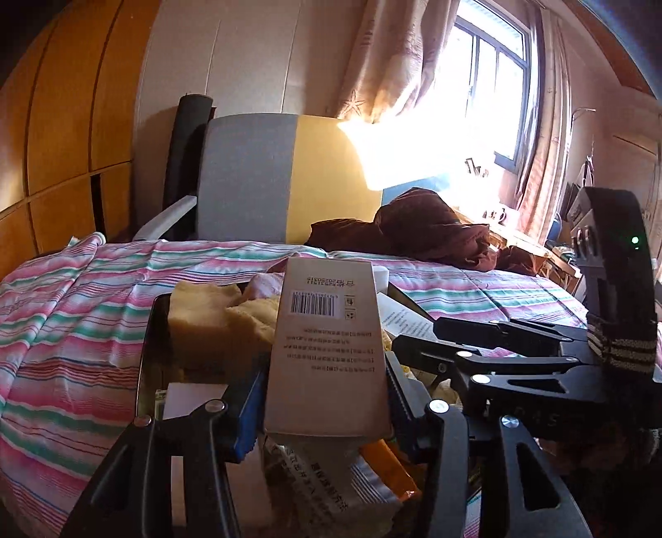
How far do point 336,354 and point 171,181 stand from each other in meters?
1.11

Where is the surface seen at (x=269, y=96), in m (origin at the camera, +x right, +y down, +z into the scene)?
(-0.263, -0.903, 0.915)

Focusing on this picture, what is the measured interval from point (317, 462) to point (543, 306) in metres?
0.65

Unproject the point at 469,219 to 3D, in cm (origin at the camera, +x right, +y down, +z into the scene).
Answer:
(75.3, -36.4, 114.4)

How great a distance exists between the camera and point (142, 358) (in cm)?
15.4

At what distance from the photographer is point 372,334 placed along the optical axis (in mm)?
103

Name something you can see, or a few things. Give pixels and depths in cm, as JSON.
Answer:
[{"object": "cluttered tray", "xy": [146, 360], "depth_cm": 16.0}, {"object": "barcode box", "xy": [328, 352], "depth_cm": 9.6}]

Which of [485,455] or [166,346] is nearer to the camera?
[485,455]

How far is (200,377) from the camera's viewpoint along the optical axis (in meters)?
0.20

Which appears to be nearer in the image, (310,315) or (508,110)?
(310,315)

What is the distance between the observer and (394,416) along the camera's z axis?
8.0cm

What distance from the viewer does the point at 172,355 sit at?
208mm

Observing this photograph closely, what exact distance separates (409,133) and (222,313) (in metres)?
1.17

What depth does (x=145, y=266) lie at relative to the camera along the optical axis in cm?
34.8

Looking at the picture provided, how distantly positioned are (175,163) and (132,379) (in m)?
1.00

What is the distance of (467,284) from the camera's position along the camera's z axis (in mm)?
474

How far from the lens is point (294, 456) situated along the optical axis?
0.376 feet

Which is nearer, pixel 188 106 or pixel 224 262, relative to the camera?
pixel 224 262
